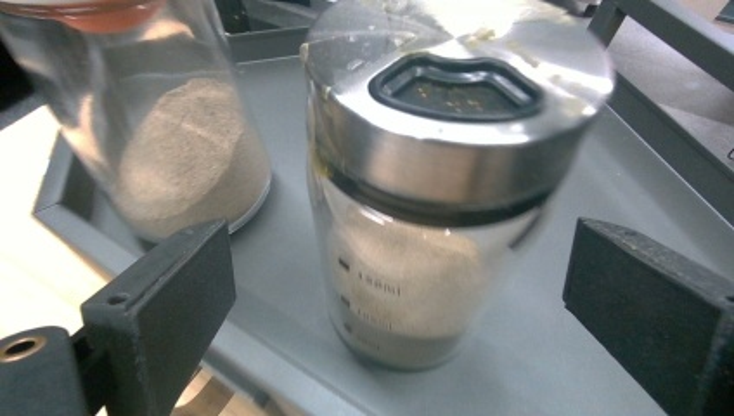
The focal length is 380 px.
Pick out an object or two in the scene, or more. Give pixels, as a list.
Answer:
- steel lid [450,174]

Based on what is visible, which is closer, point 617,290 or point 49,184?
point 617,290

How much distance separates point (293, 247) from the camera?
0.537 ft

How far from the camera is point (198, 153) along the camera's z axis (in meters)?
0.14

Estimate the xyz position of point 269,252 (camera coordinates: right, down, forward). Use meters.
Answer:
(-0.042, 0.019, 0.162)

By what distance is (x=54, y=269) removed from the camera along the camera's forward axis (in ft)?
0.90

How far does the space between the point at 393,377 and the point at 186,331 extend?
0.08m

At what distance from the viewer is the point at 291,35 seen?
10.25 inches

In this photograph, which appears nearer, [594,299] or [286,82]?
[594,299]

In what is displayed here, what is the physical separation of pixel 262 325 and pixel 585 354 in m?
0.12

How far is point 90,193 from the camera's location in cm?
16.4

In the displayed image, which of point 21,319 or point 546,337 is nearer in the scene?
point 546,337

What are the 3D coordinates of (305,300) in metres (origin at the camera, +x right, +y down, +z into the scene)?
(-0.024, 0.037, 0.150)

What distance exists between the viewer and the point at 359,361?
0.14 m

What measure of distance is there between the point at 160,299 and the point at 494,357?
4.62 inches

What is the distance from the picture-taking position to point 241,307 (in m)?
0.15

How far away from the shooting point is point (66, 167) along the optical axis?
0.514ft

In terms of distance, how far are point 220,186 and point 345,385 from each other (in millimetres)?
86
